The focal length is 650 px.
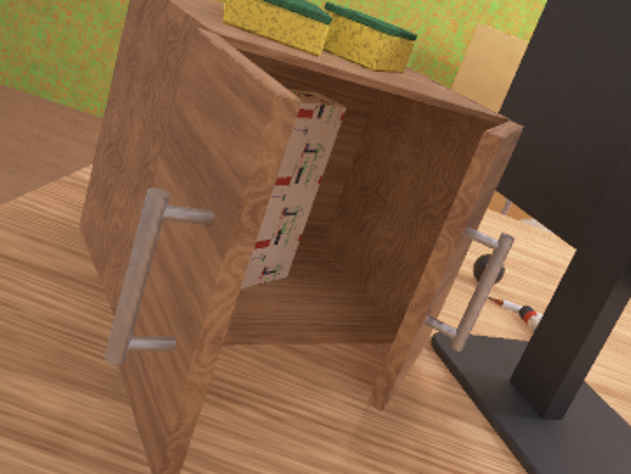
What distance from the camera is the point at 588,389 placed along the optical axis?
2.147ft

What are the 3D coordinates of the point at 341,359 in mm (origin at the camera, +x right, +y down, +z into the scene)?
(24, 108, 575)

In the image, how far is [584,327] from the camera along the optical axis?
541mm

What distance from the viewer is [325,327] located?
60.6cm

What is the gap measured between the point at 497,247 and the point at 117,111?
33.5 cm

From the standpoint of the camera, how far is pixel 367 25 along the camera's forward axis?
52.2 cm

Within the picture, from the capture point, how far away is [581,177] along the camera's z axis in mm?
607

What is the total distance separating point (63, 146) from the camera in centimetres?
271.6

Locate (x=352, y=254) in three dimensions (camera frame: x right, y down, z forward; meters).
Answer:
(0.042, 0.020, 0.737)

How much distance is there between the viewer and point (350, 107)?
717 millimetres

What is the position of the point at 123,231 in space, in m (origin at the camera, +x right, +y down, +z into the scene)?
(-0.149, -0.004, 0.527)

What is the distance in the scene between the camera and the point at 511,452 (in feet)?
1.723

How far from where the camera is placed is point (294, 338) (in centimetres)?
57.1

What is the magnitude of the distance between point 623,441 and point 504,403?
120 millimetres
